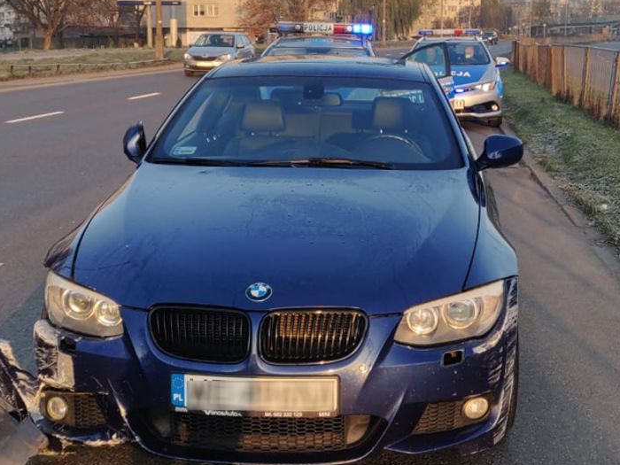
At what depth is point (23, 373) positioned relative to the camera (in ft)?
11.1

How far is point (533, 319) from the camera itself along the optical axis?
558 centimetres

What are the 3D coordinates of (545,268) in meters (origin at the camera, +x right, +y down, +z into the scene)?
(1.72, 0.26, 6.86)

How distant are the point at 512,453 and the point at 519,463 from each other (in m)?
0.09

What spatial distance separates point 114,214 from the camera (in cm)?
388

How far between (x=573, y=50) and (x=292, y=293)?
18.4 meters

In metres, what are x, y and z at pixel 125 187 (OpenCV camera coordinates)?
(-0.87, -0.21, 4.32)

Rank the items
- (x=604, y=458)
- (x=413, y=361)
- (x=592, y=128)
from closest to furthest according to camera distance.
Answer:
(x=413, y=361) → (x=604, y=458) → (x=592, y=128)

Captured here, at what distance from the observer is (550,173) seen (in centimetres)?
1139

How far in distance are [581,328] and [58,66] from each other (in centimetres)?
3108

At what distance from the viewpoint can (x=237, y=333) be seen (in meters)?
3.11

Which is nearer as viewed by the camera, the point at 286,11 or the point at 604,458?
the point at 604,458

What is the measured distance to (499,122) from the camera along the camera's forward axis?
57.7ft

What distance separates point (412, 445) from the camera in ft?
10.6

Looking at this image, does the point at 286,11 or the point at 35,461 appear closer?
the point at 35,461

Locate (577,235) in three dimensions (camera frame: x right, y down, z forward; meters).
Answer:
(2.30, 0.02, 8.11)

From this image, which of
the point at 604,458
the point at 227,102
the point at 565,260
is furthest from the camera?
the point at 565,260

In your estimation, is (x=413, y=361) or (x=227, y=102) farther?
(x=227, y=102)

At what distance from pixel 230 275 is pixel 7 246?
4312mm

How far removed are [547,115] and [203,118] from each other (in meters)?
13.4

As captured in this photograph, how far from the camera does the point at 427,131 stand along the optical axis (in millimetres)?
4944

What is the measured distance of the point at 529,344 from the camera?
5.08 meters

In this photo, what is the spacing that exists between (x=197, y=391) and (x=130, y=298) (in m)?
0.40
